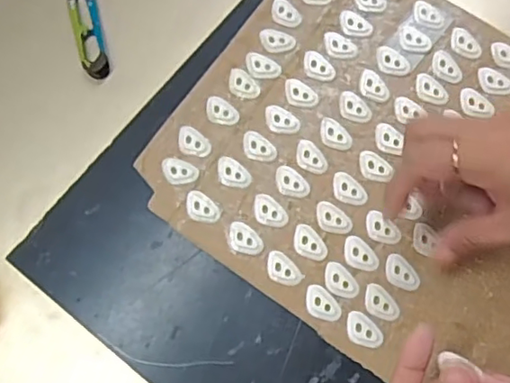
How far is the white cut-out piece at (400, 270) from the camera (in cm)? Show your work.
Opposite edges: (387, 257), (416, 289)
Actual size ≈ 2.7 cm
Size in the image = √((416 − 387)² + (289 − 257)²) = 43 px
Focal length ≈ 580 px
Depth = focal length × actual size ÷ size in the image = 580 × 2.7 ÷ 43 = 36.4 cm
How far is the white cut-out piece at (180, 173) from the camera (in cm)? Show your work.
Opposite edges: (162, 170), (199, 170)
Actual size ≈ 2.4 cm
Size in the image = 199 − 162 = 37 px
Depth = focal length × actual size ÷ size in the image = 580 × 2.4 ÷ 37 = 37.6 cm
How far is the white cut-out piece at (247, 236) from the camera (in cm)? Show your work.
Opposite edges: (227, 241), (263, 242)
Actual size ≈ 2.2 cm
Size in the image = √((263 − 227)² + (242 − 241)²) = 36 px
Depth = focal length × actual size ÷ size in the image = 580 × 2.2 ÷ 36 = 35.4 cm
